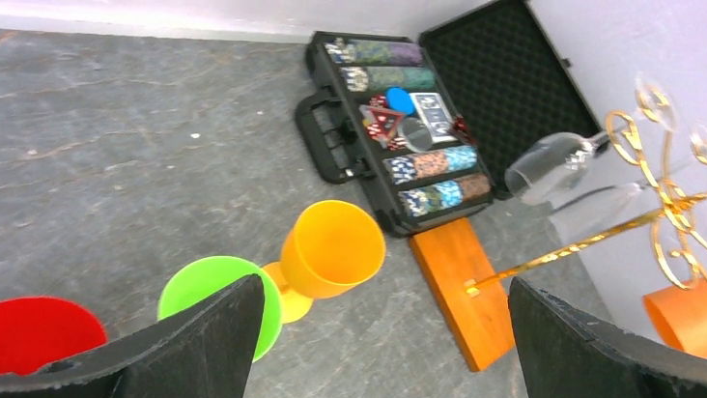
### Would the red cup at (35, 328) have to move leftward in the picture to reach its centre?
no

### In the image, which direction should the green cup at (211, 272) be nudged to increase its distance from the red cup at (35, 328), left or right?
right

